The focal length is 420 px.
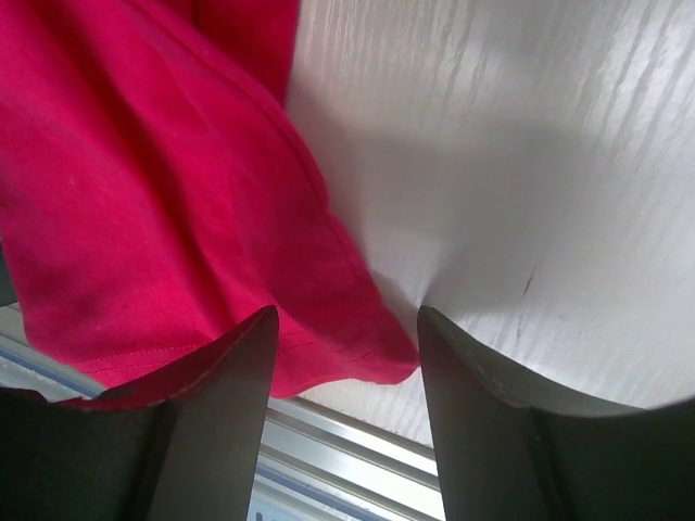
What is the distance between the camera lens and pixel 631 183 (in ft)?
0.378

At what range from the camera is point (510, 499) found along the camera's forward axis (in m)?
0.068

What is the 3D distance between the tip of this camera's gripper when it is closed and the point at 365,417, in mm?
73

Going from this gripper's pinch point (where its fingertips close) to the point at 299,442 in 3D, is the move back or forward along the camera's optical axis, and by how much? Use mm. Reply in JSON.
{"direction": "forward", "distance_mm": 67}

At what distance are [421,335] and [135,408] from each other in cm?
10.1

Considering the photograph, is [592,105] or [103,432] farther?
[592,105]

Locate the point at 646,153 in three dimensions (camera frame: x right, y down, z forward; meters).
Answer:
(0.079, -0.029, 0.111)

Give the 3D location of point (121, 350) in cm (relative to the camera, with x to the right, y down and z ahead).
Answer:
(-10.7, 4.1, 19.4)

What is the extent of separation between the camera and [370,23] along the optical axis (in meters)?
0.116

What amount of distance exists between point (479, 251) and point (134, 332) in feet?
0.503

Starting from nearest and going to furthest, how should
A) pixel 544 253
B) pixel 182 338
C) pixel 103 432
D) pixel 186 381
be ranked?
1. pixel 103 432
2. pixel 186 381
3. pixel 544 253
4. pixel 182 338

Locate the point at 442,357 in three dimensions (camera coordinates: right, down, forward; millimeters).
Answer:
(24, 25, 111)

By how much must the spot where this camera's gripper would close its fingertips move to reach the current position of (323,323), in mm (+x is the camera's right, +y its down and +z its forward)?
(-8, 5, 4)

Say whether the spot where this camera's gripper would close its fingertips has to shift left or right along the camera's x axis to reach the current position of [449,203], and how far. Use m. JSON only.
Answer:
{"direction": "right", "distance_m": 0.033}

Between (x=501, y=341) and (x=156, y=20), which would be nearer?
(x=156, y=20)

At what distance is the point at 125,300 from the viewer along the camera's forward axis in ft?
0.601

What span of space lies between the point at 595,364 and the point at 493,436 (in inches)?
3.67

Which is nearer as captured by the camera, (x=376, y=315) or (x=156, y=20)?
(x=156, y=20)

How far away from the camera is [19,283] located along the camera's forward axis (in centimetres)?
19.1

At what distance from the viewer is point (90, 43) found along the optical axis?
0.439 ft

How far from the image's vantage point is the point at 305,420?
208 millimetres

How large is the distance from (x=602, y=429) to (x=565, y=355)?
116 mm

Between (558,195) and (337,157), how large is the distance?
0.225 ft

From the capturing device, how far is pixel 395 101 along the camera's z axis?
0.405 ft

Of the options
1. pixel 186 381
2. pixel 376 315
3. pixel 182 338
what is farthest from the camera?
pixel 182 338

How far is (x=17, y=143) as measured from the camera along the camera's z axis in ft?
0.514

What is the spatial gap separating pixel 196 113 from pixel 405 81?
0.068 metres
